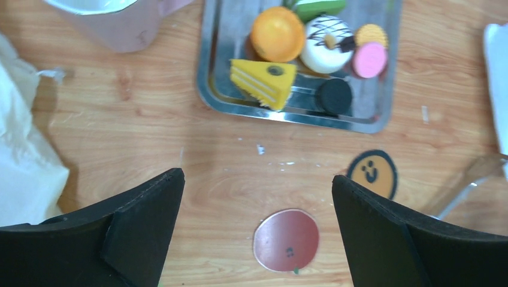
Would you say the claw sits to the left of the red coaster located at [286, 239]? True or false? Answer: true
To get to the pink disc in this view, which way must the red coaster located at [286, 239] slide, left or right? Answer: right
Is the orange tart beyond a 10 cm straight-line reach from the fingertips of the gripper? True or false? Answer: true
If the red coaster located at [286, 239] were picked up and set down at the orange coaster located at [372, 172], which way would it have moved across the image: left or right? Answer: right
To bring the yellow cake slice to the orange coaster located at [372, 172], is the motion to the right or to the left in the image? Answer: right
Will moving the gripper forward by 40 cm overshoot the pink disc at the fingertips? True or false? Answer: true
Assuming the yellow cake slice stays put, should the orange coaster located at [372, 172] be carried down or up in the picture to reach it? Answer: up
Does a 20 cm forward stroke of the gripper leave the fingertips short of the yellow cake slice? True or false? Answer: false
